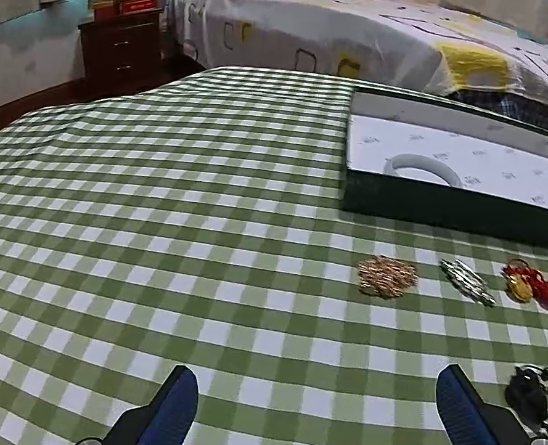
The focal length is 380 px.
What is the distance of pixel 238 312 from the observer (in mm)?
199

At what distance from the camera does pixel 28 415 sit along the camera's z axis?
0.141 metres

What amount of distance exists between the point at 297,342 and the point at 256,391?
0.112 ft

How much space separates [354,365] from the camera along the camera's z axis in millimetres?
173

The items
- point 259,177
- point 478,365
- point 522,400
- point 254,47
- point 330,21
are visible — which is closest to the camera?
point 522,400

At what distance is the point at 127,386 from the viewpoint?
0.161 m

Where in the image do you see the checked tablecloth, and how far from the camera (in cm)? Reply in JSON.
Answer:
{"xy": [133, 246], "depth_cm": 24.1}

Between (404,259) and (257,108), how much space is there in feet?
0.904

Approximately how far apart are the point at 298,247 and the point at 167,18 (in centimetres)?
238.0

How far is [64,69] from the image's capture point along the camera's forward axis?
6.695ft

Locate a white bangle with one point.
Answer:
(419, 166)

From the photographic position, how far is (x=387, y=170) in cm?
30.7

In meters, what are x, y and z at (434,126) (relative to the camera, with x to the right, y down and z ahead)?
(0.185, -0.119, 0.414)

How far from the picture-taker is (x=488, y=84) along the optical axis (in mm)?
650

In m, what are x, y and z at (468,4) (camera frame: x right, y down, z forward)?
(1.062, -1.328, 1.745)

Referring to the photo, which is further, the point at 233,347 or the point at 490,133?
the point at 490,133

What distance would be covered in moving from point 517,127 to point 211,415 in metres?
0.454

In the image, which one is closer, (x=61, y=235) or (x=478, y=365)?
(x=478, y=365)

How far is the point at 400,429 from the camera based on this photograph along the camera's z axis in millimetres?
144
